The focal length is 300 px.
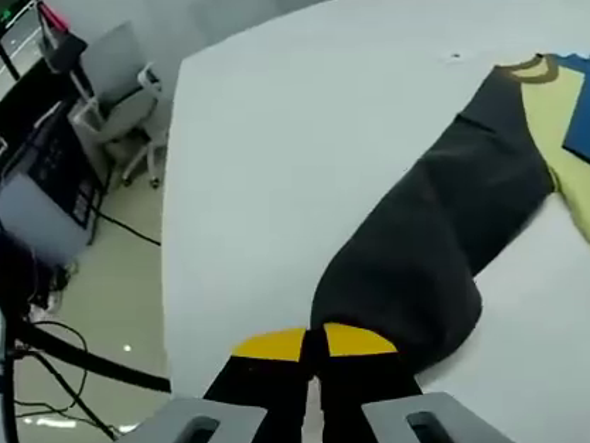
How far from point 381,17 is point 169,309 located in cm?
68.7

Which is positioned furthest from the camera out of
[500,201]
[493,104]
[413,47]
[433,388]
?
[413,47]

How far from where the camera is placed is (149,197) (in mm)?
1709

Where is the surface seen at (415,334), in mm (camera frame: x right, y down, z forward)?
(61, 60, 139)

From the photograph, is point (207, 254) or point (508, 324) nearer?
point (508, 324)

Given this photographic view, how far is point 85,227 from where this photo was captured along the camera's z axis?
1605mm

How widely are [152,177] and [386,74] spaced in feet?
5.600

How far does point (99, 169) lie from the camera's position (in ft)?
5.966

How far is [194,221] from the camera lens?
1.083 feet

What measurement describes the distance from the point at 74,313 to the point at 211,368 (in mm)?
1728

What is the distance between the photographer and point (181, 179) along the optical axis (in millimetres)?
388

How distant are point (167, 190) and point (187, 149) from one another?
3.25 inches

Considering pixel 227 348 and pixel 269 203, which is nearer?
pixel 227 348

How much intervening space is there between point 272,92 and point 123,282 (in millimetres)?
1377

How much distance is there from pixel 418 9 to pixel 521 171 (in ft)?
1.824

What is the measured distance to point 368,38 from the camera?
48.0cm

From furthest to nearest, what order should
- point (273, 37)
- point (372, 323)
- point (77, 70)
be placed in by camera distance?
point (77, 70)
point (273, 37)
point (372, 323)

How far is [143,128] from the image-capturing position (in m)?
1.863

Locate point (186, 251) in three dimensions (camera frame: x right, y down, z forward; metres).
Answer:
(-0.117, 0.033, 0.307)

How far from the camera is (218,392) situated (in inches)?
2.63

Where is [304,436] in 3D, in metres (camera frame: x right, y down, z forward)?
(0.006, 0.151, 0.170)

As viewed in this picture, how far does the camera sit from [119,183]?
1.961 metres

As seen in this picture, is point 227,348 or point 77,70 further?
point 77,70
